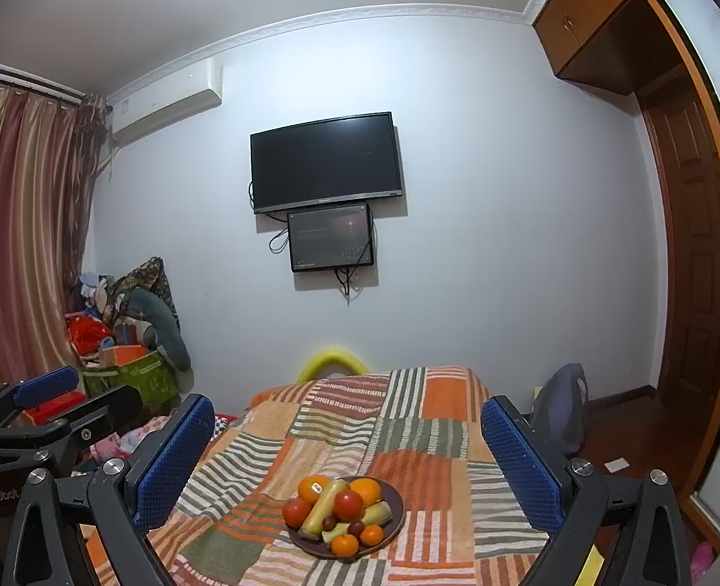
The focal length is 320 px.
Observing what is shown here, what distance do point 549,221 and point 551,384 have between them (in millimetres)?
841

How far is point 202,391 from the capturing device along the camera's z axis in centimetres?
171.3

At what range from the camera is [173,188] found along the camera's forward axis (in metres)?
1.61

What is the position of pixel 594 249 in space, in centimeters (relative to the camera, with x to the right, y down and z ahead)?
(131.9, -26.3, 142.7)

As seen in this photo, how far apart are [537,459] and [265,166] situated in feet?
5.40

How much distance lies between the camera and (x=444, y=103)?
1.43 m

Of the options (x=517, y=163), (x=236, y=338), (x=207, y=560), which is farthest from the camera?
(x=236, y=338)

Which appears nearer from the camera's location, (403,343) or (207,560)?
(207,560)

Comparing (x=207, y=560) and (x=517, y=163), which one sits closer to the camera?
(x=207, y=560)

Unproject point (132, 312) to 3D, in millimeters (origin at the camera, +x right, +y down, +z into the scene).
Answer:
(-1288, 96, 1482)

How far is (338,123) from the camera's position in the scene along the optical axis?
1428mm

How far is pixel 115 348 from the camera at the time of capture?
1240 millimetres

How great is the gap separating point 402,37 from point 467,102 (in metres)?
0.56

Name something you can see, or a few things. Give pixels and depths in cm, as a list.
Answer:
- backpack (559, 413): 124.0 cm

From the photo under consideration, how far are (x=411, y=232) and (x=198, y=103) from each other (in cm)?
146.6

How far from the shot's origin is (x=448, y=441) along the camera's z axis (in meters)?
0.62

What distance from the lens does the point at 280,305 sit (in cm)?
161.7

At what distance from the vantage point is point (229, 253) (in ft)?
5.30
